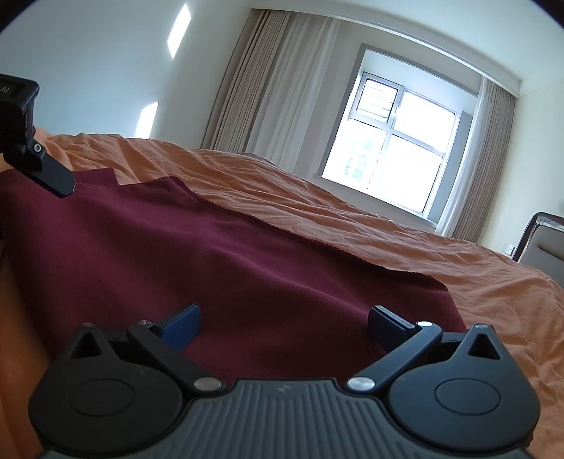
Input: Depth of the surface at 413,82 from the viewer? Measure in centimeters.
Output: about 253.6 cm
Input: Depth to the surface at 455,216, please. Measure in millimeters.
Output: about 2252 mm
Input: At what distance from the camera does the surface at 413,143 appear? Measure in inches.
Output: about 114.7 in
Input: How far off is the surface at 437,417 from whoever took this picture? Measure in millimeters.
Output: about 41 mm
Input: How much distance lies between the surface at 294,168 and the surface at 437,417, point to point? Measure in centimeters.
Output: about 282.0 cm
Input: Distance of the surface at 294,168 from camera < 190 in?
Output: yes
